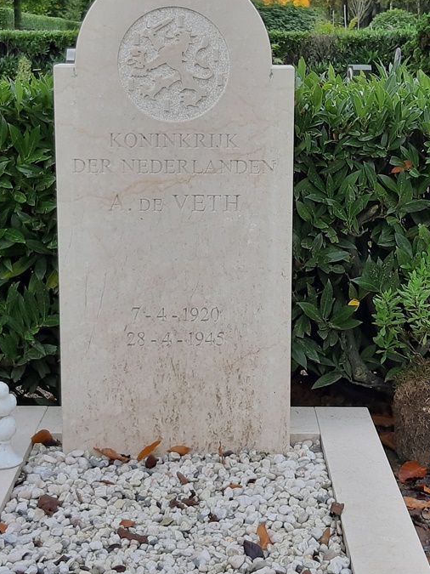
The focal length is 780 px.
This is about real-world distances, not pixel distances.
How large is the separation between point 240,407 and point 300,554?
834mm

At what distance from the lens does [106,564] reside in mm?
2563

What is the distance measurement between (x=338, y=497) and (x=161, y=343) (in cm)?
94

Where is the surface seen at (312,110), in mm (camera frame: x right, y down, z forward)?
(438, -792, 3467)

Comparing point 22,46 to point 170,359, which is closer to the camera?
point 170,359

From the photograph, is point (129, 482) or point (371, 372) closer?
point (129, 482)

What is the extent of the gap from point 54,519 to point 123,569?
1.32 feet

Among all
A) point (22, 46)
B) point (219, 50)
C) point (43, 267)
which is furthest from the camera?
point (22, 46)

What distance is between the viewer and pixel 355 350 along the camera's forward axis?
12.3 feet

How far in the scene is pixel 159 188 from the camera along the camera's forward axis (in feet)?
10.3

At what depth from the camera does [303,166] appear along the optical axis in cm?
355

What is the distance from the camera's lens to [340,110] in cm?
349

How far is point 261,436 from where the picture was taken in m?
3.35

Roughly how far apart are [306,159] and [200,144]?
25.2 inches

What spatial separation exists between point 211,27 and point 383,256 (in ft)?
4.66

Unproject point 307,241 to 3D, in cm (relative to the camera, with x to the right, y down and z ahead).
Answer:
(43, -21, 359)

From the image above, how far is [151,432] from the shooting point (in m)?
3.35

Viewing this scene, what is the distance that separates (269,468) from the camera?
3.22m

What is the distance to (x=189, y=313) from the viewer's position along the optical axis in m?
3.24

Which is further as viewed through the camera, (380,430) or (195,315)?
(380,430)

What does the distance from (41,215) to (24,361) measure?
688 mm

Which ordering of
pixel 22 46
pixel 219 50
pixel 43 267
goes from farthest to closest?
pixel 22 46, pixel 43 267, pixel 219 50

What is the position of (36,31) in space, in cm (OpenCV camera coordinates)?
(-458, -653, 1971)
